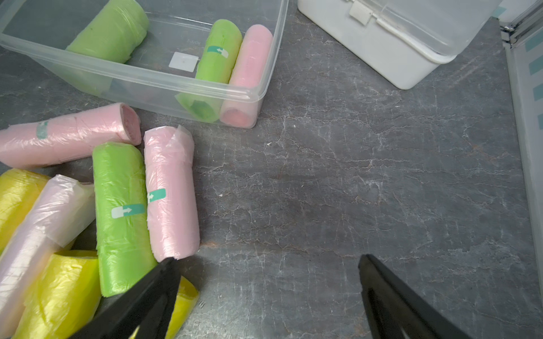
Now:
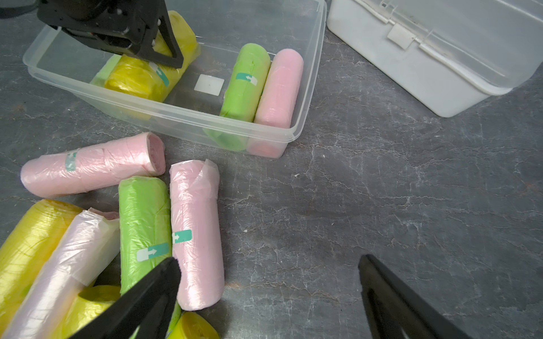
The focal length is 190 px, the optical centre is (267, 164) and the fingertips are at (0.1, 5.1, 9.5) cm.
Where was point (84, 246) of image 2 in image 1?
[58, 207]
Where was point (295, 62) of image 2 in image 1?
[264, 37]
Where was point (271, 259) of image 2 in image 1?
[245, 219]
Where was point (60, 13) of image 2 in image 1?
out of view
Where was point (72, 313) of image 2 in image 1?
[48, 268]
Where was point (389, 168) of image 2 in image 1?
[354, 135]
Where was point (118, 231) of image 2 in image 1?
[93, 194]
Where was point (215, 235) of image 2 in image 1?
[189, 195]
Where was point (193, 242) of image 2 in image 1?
[167, 199]
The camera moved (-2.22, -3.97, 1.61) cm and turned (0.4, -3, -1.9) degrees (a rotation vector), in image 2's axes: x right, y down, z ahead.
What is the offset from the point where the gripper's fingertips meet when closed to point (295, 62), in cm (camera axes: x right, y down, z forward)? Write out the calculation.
In image 1: (264, 37)
Lens distortion: small, but non-square pixels can throw off triangulation
Depth ≈ 26.1 cm
Right of the camera ≈ 3.9 cm
Down from the camera ≈ -13.1 cm
Offset = (right, down, depth) − fingertips = (3.9, -13.1, 26.1) − (0.1, 5.1, 9.5) = (3.8, -18.2, 16.6) cm
Is that point where the fingertips would close? no
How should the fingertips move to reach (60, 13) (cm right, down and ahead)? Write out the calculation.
In image 1: out of view, so can't triangulate
Depth ≈ 15.7 cm
Right of the camera ≈ -17.2 cm
Down from the camera ≈ -11.6 cm
Offset = (right, down, depth) − fingertips = (-17.2, -11.6, 15.7) − (0.1, 5.1, 9.5) = (-17.3, -16.7, 6.2) cm
Is that point where the fingertips would close? no
